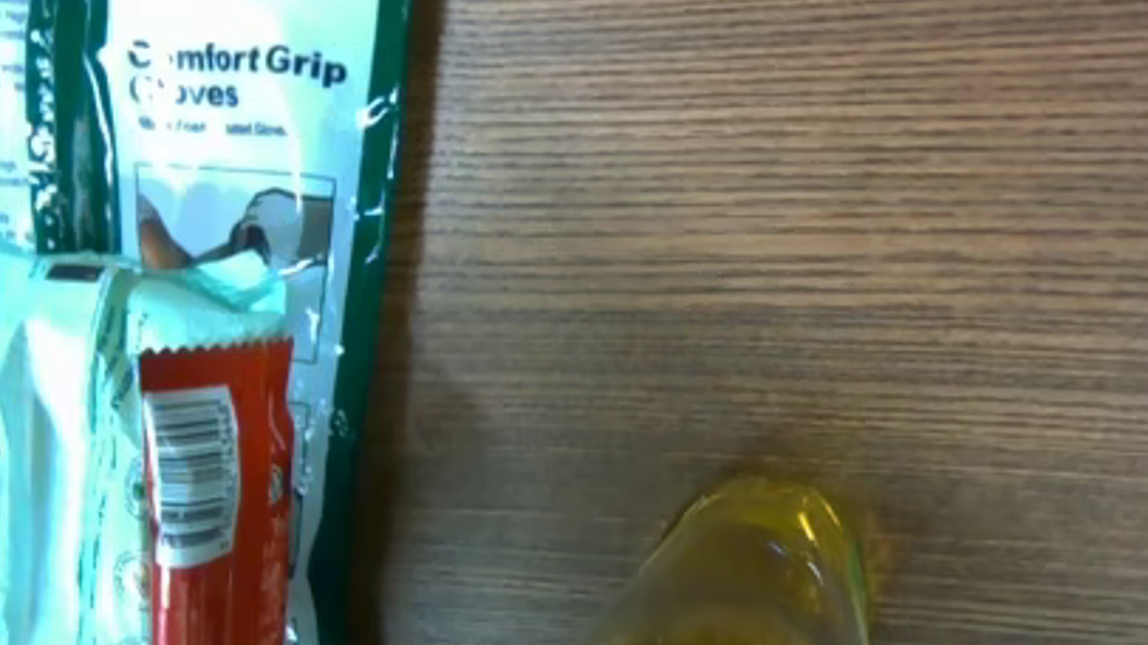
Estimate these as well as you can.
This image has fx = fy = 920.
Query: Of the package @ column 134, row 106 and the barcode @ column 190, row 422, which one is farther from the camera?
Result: the package
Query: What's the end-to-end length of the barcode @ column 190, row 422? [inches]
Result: 1.2 inches
